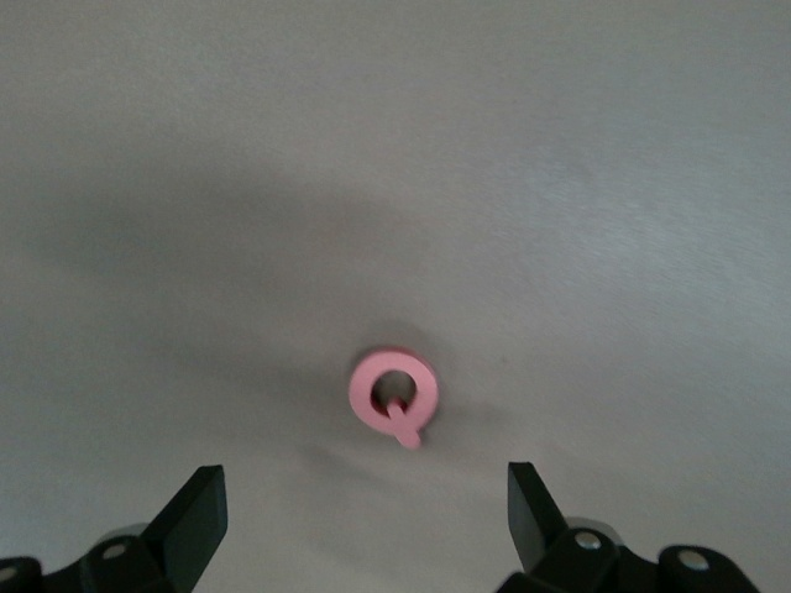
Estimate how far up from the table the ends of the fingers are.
To bring its tips level with the table, the hand must descend 27 millimeters.

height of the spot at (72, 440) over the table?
Relative to the table, the height of the spot at (72, 440) is 0 millimeters.

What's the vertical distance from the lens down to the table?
The camera is 180 millimeters above the table.

